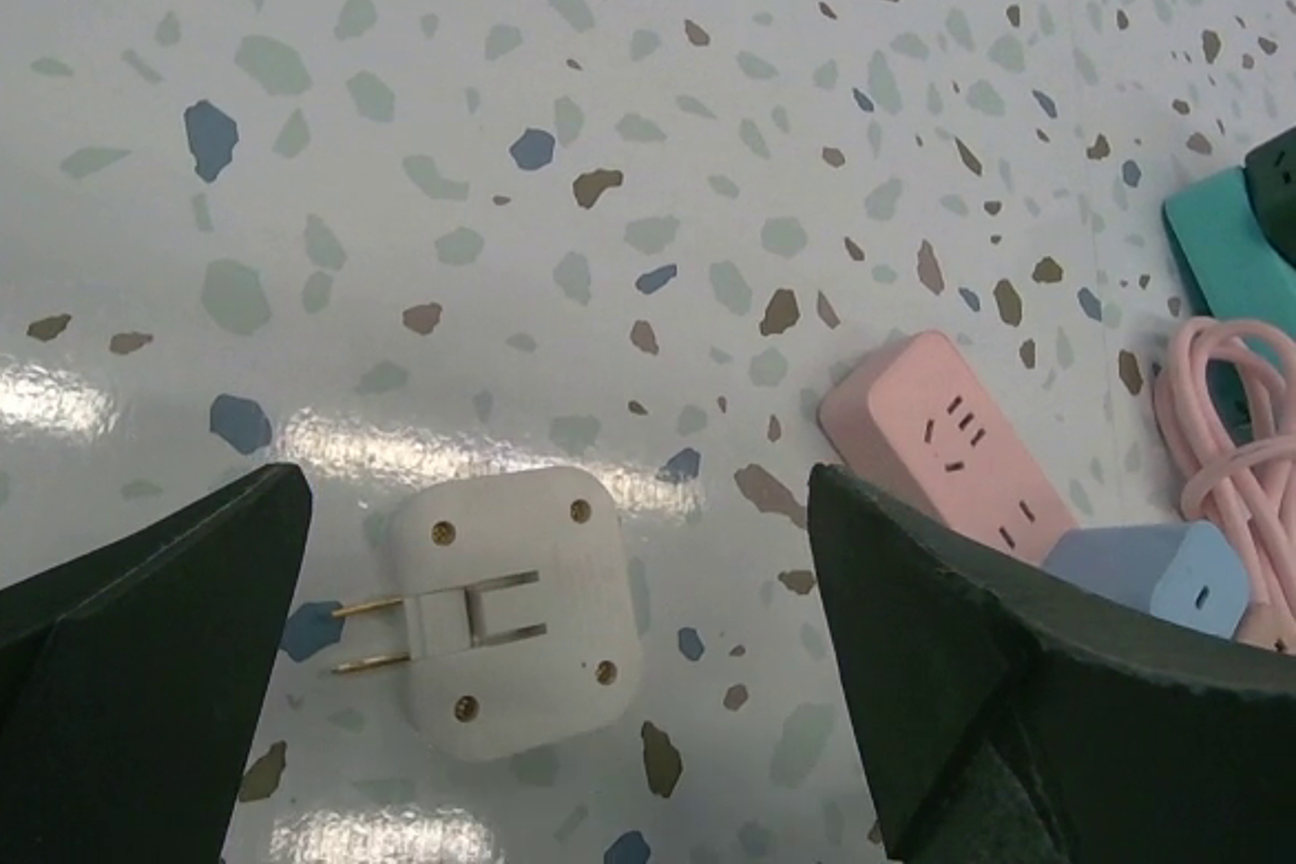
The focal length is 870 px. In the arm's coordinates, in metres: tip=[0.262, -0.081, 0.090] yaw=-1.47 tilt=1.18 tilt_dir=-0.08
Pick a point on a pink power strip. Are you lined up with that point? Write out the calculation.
Pink power strip: pixel (910, 420)
Where the gripper would land if lowered vertically: (454, 516)
Gap right in the picture ≈ 0.136 m
Gap up in the picture ≈ 0.032 m
Picture right, in the arm's axes = (cos(yaw), sin(yaw)) = (cos(-1.47), sin(-1.47)) = (0.101, -0.995)
Picture up, in the arm's axes = (-sin(yaw), cos(yaw)) = (0.995, 0.101)
Move = gap right × picture right + gap up × picture up = 0.136 × (0.101, -0.995) + 0.032 × (0.995, 0.101) = (0.046, -0.132) m
Goal = tip + move = (0.262, -0.081) + (0.046, -0.132) = (0.308, -0.213) m
Length of the move = √(0.046² + (-0.132)²) = 0.140 m
Lined up (within 0.02 m)? 0.140 ≥ 0.02, so no
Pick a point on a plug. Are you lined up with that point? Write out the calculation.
Plug: pixel (1179, 575)
Where the gripper would land if lowered vertically: (454, 516)
Gap right in the picture ≈ 0.187 m
Gap up in the picture ≈ -0.013 m
Picture right, in the arm's axes = (cos(yaw), sin(yaw)) = (cos(-1.47), sin(-1.47)) = (0.101, -0.995)
Picture up, in the arm's axes = (-sin(yaw), cos(yaw)) = (0.995, 0.101)
Move = gap right × picture right + gap up × picture up = 0.187 × (0.101, -0.995) + (-0.013) × (0.995, 0.101) = (0.006, -0.187) m
Goal = tip + move = (0.262, -0.081) + (0.006, -0.187) = (0.268, -0.268) m
Length of the move = √(0.006² + (-0.187)²) = 0.187 m
Lined up (within 0.02 m)? 0.187 ≥ 0.02, so no
